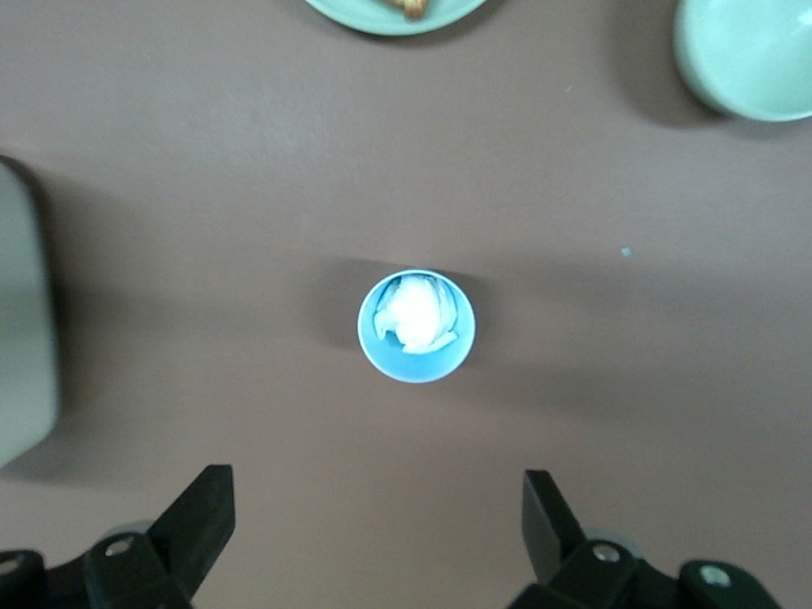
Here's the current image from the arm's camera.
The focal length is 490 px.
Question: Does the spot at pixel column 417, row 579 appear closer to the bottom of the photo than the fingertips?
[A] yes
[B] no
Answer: [A]

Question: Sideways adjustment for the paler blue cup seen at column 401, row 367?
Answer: right 0.4 centimeters

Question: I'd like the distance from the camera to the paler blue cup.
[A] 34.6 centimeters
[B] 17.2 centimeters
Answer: [A]

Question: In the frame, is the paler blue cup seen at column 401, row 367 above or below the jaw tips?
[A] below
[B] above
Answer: [B]

